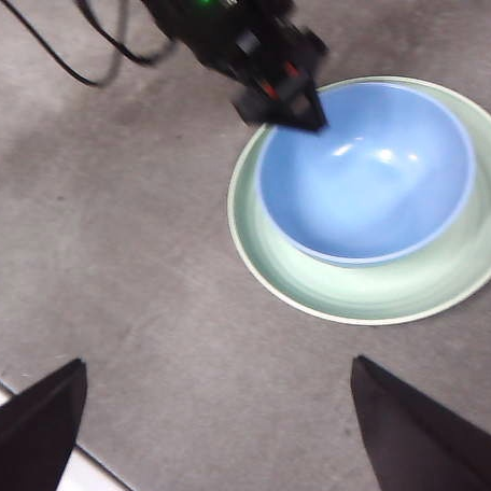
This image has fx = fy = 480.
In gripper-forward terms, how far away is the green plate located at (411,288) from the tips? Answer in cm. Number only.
19.8
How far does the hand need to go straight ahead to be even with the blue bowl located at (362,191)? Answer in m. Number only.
0.262
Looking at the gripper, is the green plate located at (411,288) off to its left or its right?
right
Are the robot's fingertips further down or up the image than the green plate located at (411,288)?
down
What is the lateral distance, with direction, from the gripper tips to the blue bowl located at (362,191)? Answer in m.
right 0.110
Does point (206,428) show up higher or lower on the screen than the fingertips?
lower
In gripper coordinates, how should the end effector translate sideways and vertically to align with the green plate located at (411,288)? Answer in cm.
right 13.1; down 6.8
